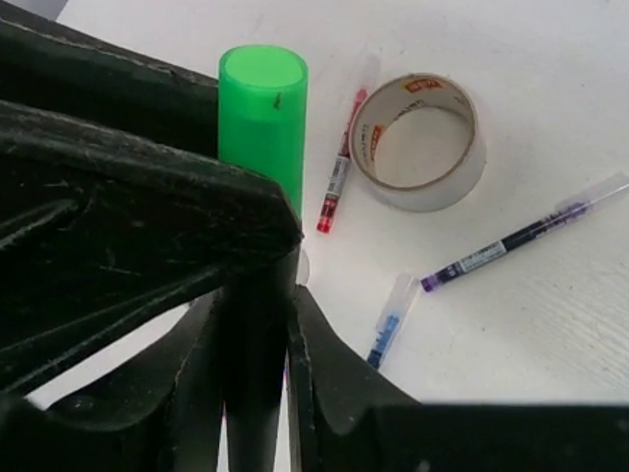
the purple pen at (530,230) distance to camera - 37 cm
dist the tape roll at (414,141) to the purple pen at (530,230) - 11 cm
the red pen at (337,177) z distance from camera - 43 cm
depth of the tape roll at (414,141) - 42 cm
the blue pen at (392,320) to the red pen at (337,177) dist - 11 cm
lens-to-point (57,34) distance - 11 cm
